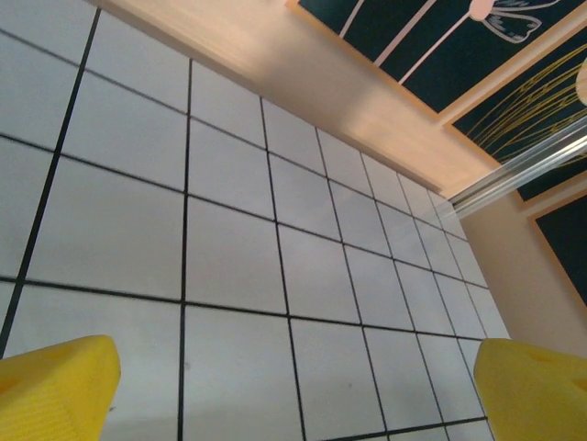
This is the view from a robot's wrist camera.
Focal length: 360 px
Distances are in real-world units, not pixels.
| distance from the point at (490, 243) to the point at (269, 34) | 61.8 cm |
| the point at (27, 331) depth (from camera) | 19.8 cm |
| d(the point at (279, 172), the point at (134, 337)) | 25.0 cm |
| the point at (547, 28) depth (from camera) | 49.3 cm |
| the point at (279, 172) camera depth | 42.5 cm |
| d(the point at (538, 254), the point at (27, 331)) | 79.4 cm |
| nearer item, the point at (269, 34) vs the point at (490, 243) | The point at (269, 34) |
